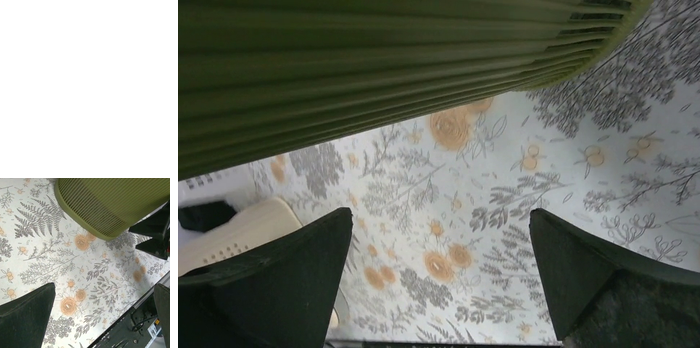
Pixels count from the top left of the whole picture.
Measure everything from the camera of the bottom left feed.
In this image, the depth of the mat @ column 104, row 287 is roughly 47.7 cm.
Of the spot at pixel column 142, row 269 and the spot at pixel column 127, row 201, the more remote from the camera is the spot at pixel column 142, row 269.
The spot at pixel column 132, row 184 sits 33.0 cm from the camera.
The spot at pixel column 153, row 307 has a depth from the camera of 52.6 cm.
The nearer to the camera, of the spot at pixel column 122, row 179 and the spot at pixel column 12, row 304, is the spot at pixel column 12, row 304.
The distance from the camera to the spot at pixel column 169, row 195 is 32.9 cm.
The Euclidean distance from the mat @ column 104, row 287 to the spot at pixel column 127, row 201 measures 23.3 cm.
